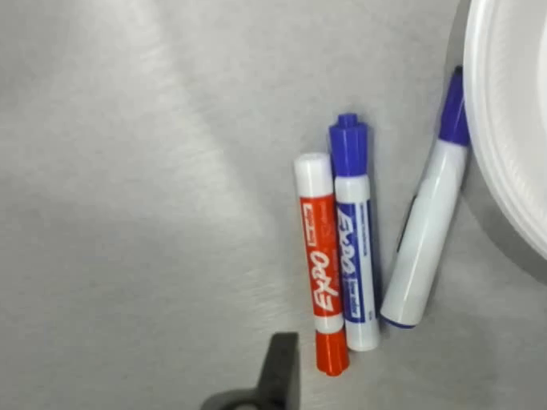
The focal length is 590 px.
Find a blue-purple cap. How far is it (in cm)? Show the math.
Position in the image: (347, 134)
Edges: (348, 113), (348, 176)
Size in pixels = 176 - 113 = 63 px
Real size ~ 2.9 cm
Depth = focal length * real size / size in pixels = 590 * 2.9 / 63 = 27.2 cm
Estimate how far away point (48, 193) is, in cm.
31.0
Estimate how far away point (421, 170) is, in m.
0.293
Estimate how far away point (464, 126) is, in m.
0.267
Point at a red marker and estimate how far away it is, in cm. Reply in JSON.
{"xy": [311, 166], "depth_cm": 27.9}
